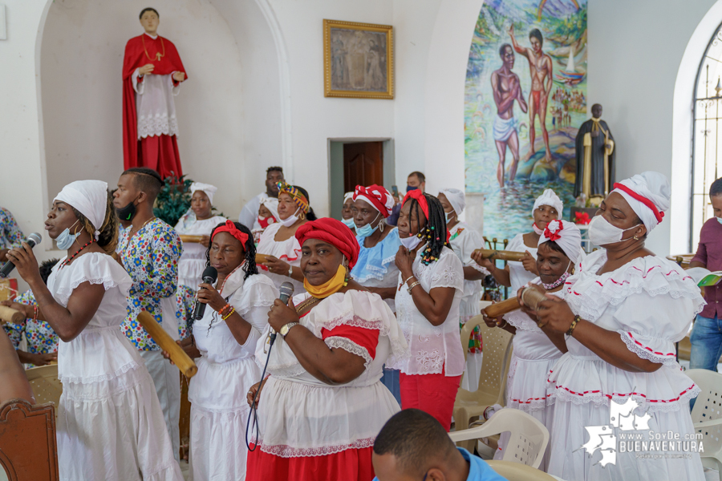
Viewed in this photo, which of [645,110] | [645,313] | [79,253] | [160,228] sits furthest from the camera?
[645,110]

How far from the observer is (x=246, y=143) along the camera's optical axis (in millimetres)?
8969

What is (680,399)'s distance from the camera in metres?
2.28

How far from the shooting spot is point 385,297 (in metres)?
3.87

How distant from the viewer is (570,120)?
12109 mm

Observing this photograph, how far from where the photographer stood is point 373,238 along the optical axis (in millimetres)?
4113

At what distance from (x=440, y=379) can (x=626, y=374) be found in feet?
3.65

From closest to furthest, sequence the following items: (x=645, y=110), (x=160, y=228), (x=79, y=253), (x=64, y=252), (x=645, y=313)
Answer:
(x=645, y=313) → (x=79, y=253) → (x=160, y=228) → (x=64, y=252) → (x=645, y=110)

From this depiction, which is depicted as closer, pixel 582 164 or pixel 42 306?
pixel 42 306

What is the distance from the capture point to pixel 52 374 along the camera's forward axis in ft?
11.2

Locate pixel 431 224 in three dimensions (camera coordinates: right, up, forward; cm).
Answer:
(40, 9, 323)

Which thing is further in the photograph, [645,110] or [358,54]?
[645,110]

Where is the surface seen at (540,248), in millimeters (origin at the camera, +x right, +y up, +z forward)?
(1037, -44, 3277)

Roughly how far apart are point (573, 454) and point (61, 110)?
7.67 metres

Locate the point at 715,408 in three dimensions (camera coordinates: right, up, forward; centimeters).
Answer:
(184, -87, 293)

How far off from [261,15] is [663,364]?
7175 mm

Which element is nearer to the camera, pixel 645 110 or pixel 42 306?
pixel 42 306

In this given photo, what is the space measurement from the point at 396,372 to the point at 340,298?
5.51ft

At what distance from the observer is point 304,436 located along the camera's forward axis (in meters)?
2.13

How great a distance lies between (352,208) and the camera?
18.8 feet

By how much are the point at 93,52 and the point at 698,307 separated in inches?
317

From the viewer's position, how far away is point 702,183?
35.1 feet

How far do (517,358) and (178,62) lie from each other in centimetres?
656
